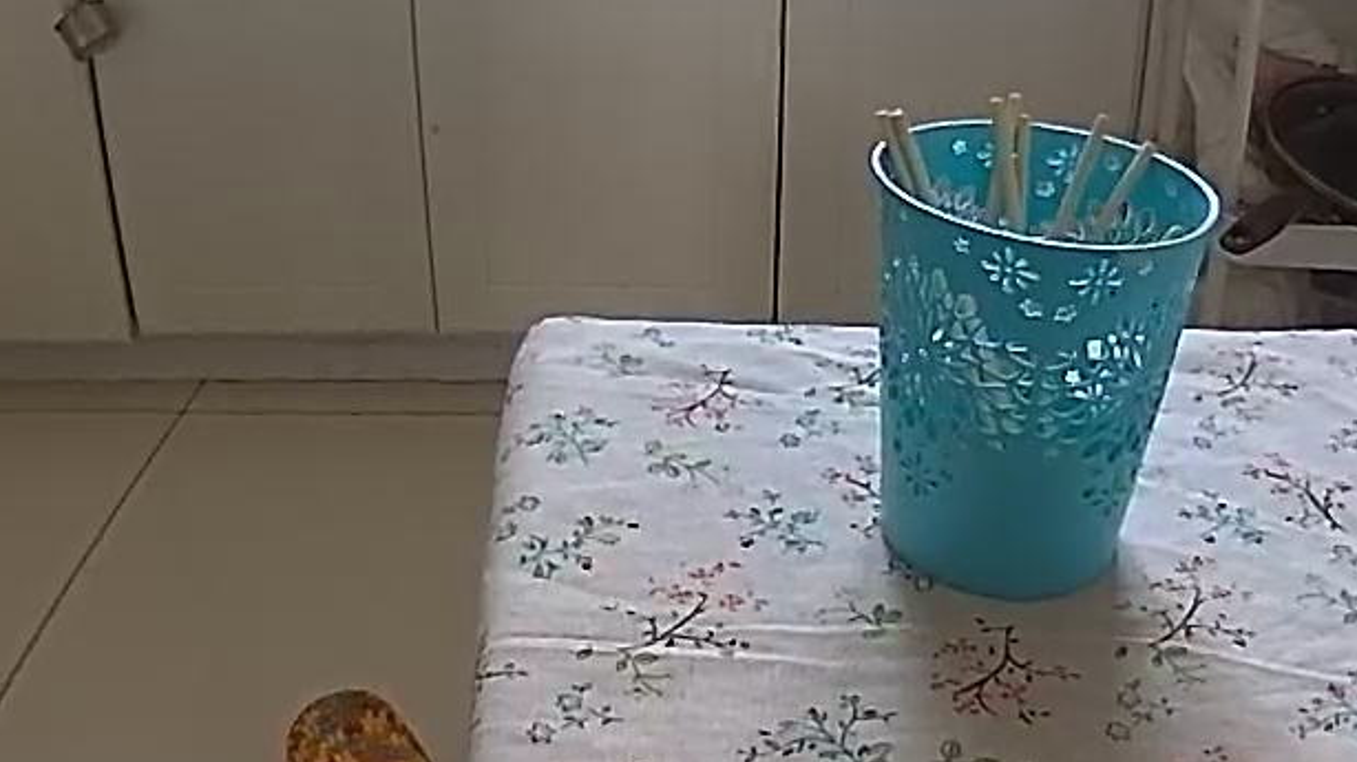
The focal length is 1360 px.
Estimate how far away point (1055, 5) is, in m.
1.246
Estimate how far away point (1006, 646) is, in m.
0.503
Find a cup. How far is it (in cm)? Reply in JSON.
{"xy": [1039, 381], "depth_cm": 46.7}
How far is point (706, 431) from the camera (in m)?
0.630
